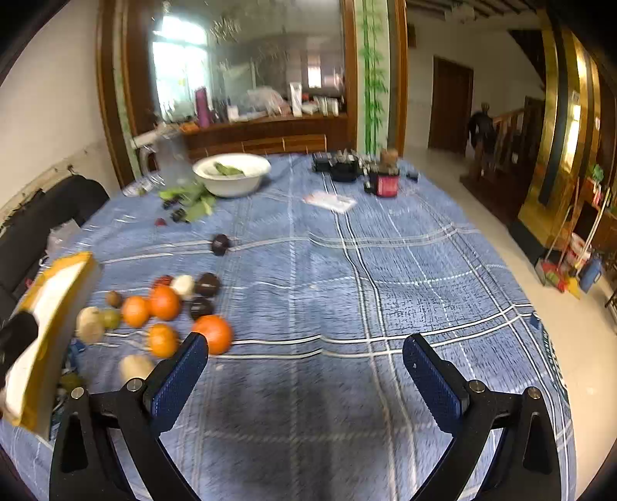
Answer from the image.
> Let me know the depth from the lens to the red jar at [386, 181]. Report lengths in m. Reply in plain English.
The camera sees the red jar at [386, 181] at a depth of 0.39 m.
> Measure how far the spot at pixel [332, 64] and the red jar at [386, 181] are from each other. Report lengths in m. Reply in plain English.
A straight line from the spot at pixel [332, 64] to the red jar at [386, 181] would be 1.06 m long.
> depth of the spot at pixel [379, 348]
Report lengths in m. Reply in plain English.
The camera is separated from the spot at pixel [379, 348] by 0.19 m.
